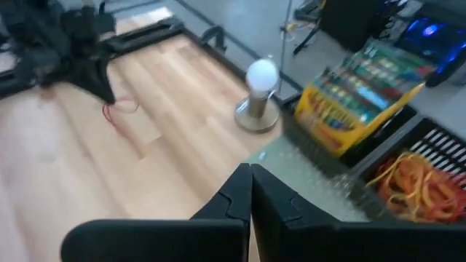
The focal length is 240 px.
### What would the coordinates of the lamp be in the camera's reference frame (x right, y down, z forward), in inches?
(2.2, -1.7, 19.9)

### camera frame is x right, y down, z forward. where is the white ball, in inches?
(2.3, -4.3, 16.7)

